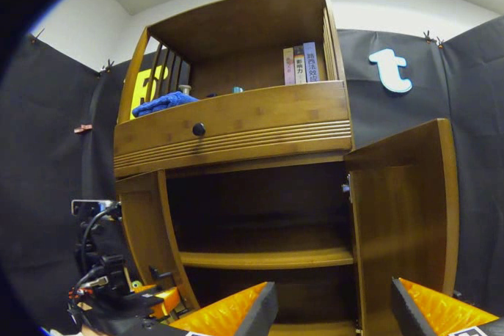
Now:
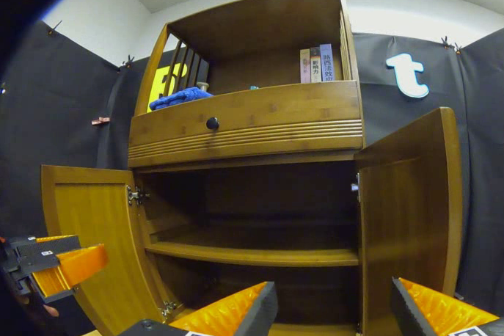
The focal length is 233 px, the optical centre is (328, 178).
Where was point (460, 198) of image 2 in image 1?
[456, 204]
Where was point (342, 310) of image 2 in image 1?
[341, 306]
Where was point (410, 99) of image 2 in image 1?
[394, 94]
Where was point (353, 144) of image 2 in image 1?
[342, 146]
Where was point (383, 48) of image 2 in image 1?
[365, 43]
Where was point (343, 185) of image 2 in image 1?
[333, 185]
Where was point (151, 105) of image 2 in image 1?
[134, 111]
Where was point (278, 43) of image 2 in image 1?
[260, 42]
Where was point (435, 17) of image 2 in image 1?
[416, 11]
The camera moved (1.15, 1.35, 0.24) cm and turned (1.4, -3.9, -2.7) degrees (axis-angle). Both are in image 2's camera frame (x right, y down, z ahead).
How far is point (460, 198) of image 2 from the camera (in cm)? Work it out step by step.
Same point in image 1: (456, 204)
Lens distortion: too large to triangulate
Depth by eye ≈ 13.3 cm
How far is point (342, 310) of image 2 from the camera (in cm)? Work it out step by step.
Same point in image 1: (341, 306)
Lens distortion: too large to triangulate
Depth by eye ≈ 60.0 cm
